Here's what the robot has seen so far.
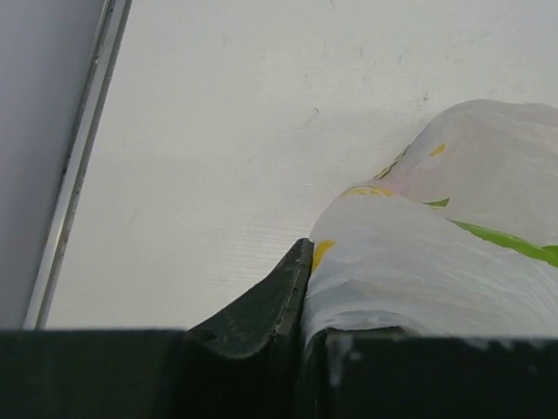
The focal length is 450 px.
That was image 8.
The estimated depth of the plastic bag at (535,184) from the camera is 32.7cm.
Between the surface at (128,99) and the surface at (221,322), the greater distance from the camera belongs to the surface at (128,99).
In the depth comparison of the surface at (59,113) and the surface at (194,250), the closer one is the surface at (194,250).
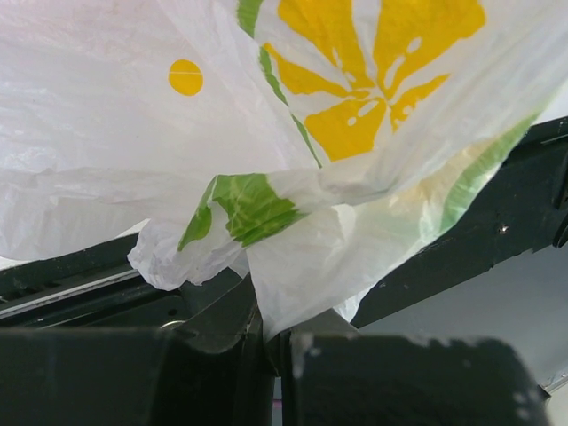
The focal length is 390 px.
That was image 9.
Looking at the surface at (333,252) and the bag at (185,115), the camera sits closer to the surface at (333,252).
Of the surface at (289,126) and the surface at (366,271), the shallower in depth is the surface at (366,271).
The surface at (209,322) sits 8.1cm from the camera.
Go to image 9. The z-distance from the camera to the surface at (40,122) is 19.8cm.
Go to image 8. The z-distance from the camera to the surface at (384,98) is 38.9cm.
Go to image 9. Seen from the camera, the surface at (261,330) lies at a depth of 8.3cm.
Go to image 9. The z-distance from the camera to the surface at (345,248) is 9.6cm.
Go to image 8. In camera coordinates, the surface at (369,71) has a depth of 39.8cm.
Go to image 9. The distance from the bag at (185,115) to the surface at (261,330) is 17.1cm.
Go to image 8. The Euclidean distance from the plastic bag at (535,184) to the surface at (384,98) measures 14.5cm.
